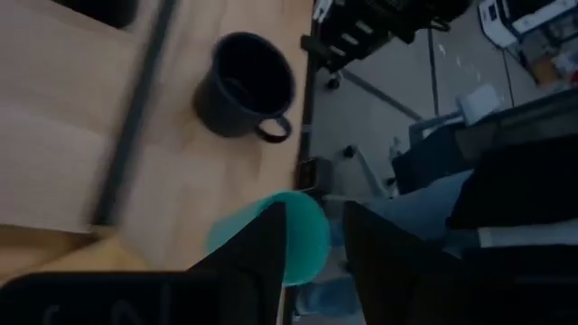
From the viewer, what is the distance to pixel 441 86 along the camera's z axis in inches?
103.04

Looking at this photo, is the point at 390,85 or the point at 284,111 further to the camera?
the point at 390,85

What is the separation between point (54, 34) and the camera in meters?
0.27

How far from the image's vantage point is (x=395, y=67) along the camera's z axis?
2240 mm

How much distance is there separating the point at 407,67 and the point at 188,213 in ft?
7.99

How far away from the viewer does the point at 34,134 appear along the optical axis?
246 mm

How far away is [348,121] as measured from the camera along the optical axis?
69.16 inches

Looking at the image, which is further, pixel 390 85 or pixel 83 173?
pixel 390 85

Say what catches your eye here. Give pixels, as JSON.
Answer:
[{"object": "teal cup", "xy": [307, 236]}]

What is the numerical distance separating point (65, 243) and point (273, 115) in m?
0.23

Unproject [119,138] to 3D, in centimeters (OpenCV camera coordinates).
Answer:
(-16.8, -2.6, 28.5)

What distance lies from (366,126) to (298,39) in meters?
1.39

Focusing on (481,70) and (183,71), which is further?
(481,70)

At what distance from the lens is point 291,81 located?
1.191 ft

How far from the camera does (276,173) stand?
1.416 ft

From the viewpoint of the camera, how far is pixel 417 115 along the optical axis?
2.24 m

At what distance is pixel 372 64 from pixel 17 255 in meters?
2.17

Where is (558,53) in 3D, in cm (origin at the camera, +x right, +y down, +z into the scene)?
(294.9, -122.8, 318.9)
